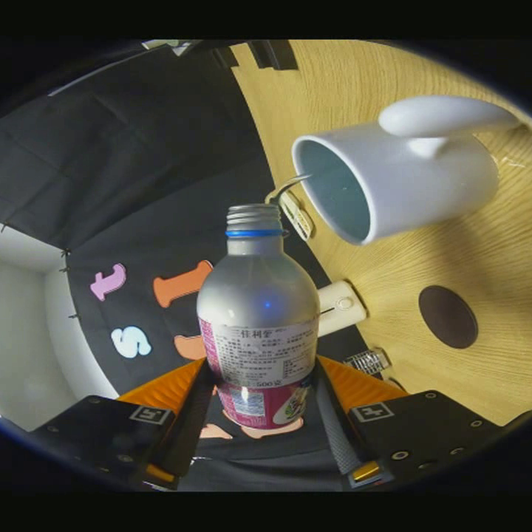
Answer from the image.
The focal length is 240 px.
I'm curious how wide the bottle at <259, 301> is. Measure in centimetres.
About 5.6 centimetres across.

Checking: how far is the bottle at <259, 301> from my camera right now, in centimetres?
9.8 centimetres.

